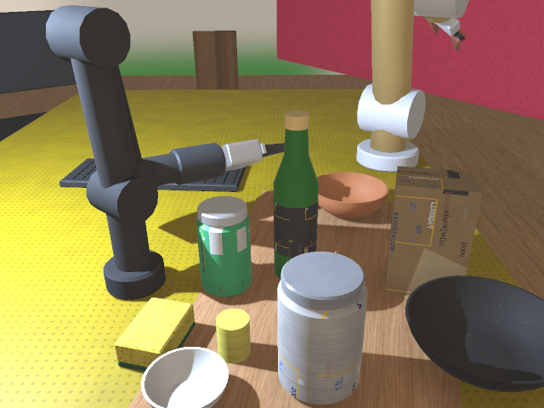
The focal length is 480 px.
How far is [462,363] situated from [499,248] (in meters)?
1.526

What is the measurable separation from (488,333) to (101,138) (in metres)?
0.504

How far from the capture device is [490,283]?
0.589 metres

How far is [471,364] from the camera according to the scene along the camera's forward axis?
52.6cm

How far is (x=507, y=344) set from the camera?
552mm

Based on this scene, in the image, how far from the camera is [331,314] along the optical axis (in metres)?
0.432

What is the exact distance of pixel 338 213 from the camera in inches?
32.01

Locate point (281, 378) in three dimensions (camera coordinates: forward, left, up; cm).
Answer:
(49.8, -1.0, -17.9)

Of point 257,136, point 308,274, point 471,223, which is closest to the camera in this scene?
point 308,274

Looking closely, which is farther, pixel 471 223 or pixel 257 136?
pixel 257 136

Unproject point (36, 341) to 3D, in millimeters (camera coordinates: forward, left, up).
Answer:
(575, 278, -162)

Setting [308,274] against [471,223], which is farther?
[471,223]

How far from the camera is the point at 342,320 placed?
0.435 meters

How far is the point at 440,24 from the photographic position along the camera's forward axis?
3.559 feet

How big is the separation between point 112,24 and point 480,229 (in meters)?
1.874

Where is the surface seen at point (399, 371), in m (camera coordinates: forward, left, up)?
(0.524, -0.139, -0.181)

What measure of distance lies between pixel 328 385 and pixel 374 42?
2.276 ft

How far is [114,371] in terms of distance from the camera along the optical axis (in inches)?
20.90

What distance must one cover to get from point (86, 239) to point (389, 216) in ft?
1.681

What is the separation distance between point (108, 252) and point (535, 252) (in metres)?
1.697

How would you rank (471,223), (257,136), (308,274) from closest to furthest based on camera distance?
(308,274) < (471,223) < (257,136)

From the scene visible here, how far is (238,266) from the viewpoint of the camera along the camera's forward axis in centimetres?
62.4
